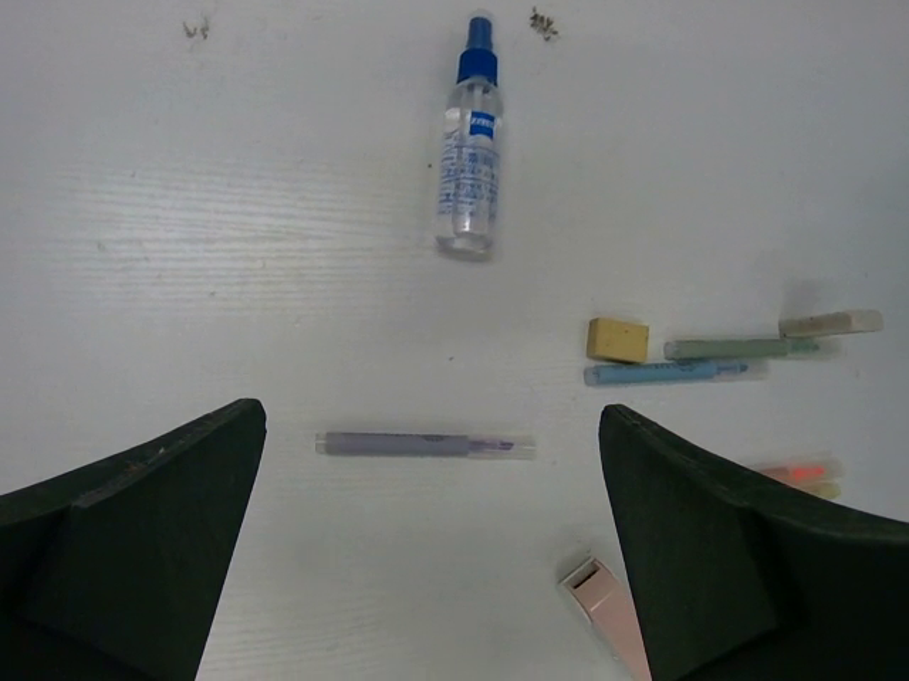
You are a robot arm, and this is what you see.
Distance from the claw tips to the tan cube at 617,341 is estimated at 7.8 in.
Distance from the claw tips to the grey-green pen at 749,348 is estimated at 10.6 in.
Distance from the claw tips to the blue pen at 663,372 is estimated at 8.7 in.
